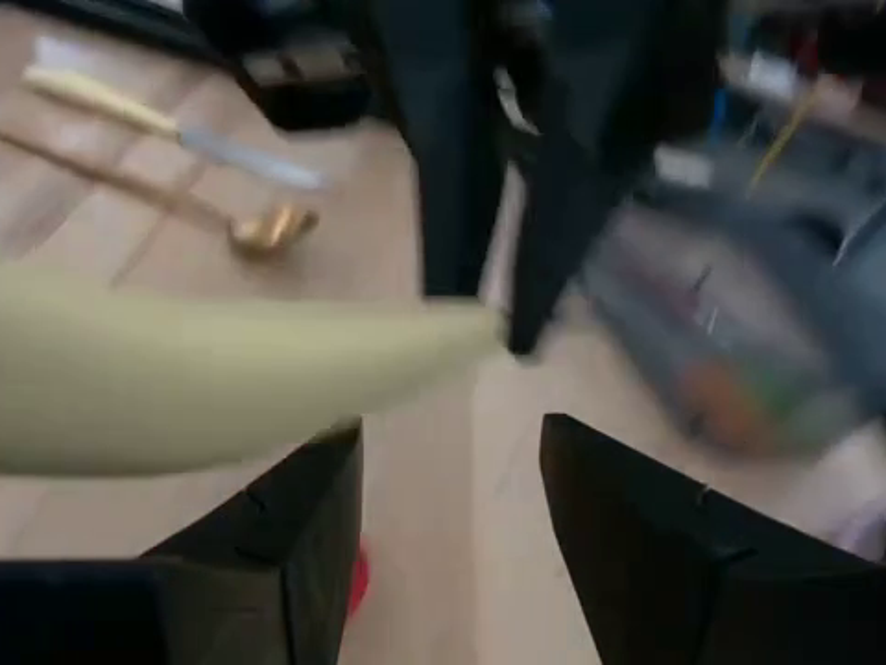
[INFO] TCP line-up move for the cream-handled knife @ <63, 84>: 24.8cm to the left, then 7.5cm up.
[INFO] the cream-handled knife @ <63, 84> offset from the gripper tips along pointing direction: 36.1cm.
